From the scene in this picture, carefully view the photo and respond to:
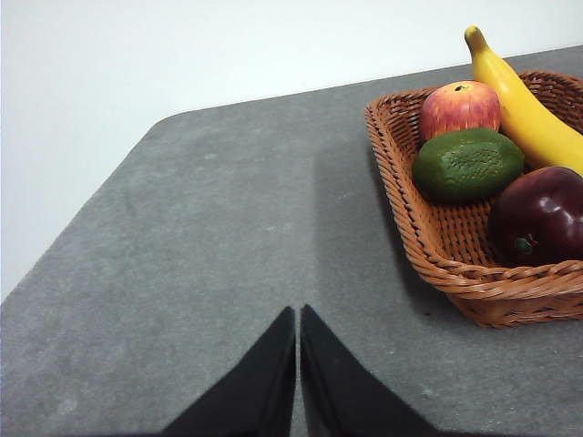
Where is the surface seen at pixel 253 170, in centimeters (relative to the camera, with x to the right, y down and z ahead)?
(-5.2, -5.6, 48.2)

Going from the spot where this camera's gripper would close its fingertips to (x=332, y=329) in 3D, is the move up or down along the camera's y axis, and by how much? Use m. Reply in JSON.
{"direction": "down", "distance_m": 0.041}

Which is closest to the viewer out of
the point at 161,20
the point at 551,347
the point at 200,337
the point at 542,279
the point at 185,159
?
the point at 542,279

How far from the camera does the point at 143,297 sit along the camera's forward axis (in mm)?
325

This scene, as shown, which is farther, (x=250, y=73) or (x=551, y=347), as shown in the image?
(x=250, y=73)

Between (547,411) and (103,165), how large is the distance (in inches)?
30.91

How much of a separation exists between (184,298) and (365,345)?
5.67 inches

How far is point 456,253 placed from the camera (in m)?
0.289

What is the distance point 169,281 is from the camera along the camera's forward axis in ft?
1.099

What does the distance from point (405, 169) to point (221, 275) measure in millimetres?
176

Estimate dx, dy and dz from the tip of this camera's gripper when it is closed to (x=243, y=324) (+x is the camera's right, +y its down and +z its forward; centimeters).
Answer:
(-3.8, 4.3, 16.0)

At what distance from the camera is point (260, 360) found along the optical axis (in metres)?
0.090

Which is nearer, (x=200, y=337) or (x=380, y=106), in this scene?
(x=200, y=337)

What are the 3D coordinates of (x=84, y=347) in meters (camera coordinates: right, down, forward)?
(-0.150, 0.090, 0.291)

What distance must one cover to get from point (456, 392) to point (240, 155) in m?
0.389

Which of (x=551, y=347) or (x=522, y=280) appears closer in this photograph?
(x=522, y=280)

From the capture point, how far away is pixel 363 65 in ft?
2.268

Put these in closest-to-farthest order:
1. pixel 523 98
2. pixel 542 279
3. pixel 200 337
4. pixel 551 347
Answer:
1. pixel 542 279
2. pixel 551 347
3. pixel 200 337
4. pixel 523 98

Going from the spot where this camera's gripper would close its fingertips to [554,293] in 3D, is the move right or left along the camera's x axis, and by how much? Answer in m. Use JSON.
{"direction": "right", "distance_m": 0.116}

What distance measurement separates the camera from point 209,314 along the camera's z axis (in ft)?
0.972

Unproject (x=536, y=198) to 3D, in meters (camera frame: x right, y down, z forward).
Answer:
(0.139, -0.012, 0.243)

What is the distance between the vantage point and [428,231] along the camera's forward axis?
253mm

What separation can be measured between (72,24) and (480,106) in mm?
630

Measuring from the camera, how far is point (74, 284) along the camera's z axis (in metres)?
0.355

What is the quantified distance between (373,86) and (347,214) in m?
0.372

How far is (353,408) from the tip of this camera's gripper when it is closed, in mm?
52

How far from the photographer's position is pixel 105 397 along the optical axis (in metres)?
0.253
